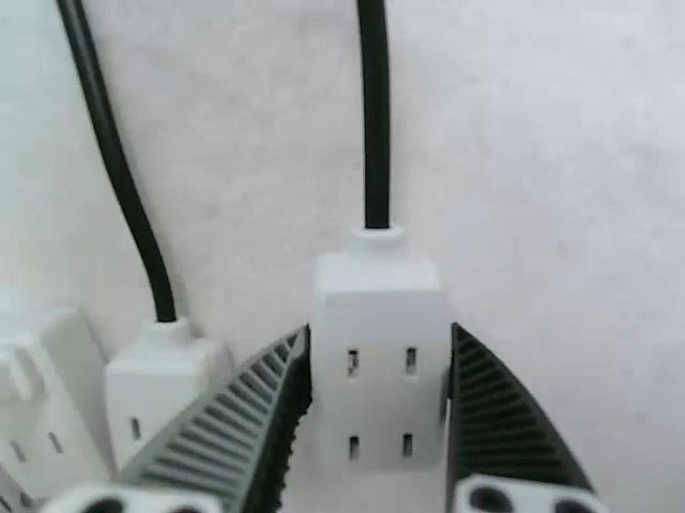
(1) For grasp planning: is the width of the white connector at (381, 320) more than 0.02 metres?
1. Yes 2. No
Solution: 1
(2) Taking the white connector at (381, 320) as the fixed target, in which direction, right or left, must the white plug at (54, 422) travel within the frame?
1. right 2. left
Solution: 1
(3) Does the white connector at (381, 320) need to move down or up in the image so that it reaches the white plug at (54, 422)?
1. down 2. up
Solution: 1
